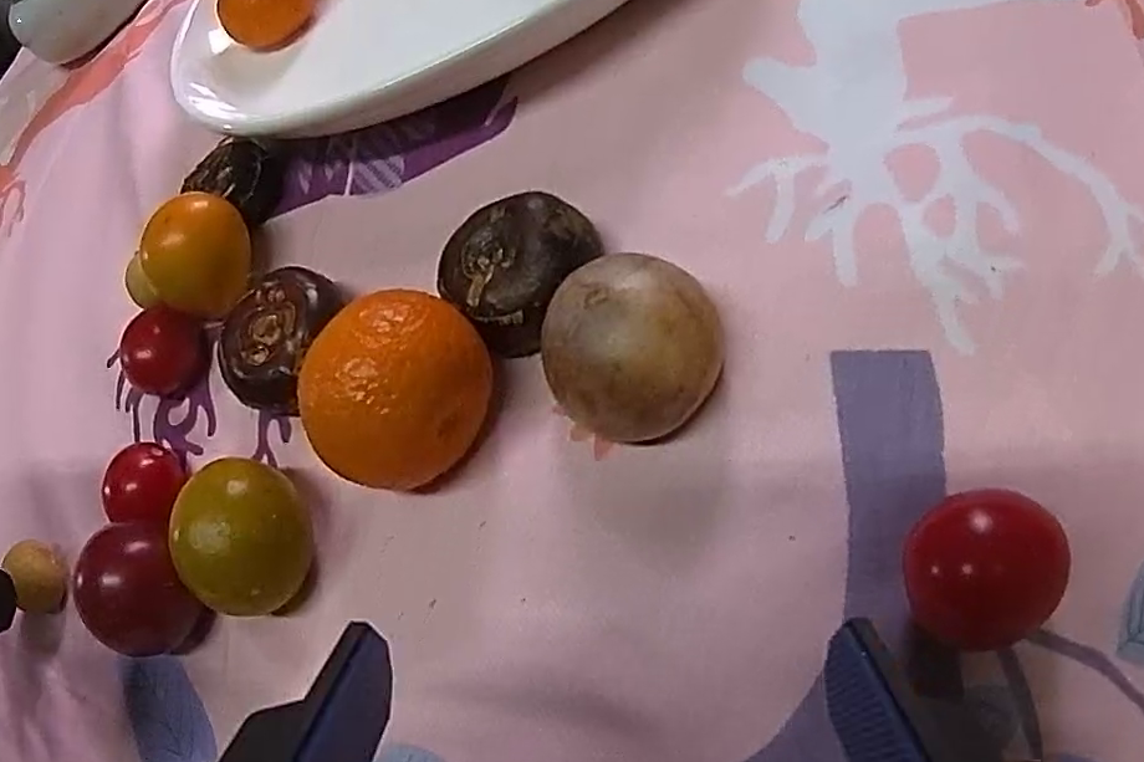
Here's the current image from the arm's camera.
Since the small red tomato at (985, 555) won't move, the pale round fruit at (633, 347) must go to the right in the image to meet it.
Sliding the small red tomato at (985, 555) over to the pale round fruit at (633, 347) would move it in the image in this vertical direction: up.
